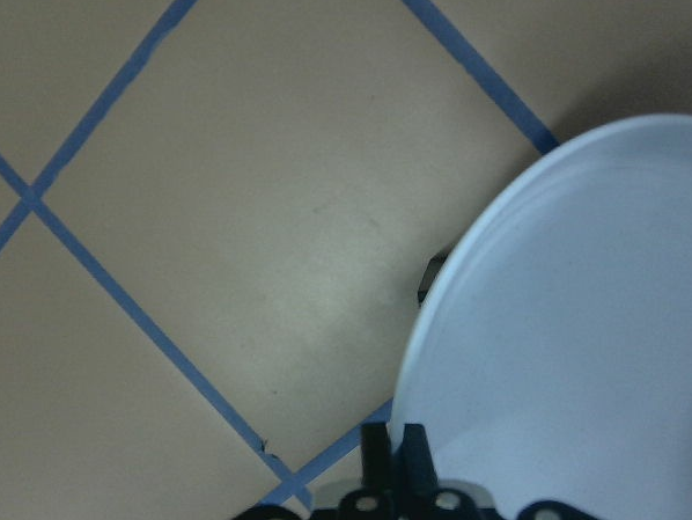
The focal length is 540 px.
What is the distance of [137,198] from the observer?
306 mm

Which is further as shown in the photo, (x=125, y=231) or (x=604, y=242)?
(x=125, y=231)

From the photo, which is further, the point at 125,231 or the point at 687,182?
the point at 125,231

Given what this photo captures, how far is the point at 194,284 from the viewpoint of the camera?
308mm

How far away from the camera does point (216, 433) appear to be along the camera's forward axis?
0.324 metres

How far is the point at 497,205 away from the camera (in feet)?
0.556

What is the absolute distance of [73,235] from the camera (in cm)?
31.9

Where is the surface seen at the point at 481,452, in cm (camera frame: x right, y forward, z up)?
(5.2, 20.3, -7.3)

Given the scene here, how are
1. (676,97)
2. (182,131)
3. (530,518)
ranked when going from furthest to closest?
(182,131) > (676,97) > (530,518)

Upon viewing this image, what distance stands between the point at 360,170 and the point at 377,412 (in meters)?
0.133

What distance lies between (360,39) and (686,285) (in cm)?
18.2

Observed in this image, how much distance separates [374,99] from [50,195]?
199 millimetres

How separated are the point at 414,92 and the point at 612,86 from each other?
8.9 centimetres

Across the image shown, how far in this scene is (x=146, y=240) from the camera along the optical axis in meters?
0.310

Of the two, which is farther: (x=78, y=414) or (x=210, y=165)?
(x=78, y=414)

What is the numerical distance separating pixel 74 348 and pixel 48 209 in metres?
0.087

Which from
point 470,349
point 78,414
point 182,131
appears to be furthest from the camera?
point 78,414

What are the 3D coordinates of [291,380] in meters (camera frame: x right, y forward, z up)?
(-0.031, 0.307, -0.069)

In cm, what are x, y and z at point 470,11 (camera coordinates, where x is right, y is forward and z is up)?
(5.8, 24.9, 11.5)

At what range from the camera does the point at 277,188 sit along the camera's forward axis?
286 millimetres

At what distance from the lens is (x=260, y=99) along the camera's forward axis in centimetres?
27.9

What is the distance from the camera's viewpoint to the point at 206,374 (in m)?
0.318

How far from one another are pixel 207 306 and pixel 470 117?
176mm
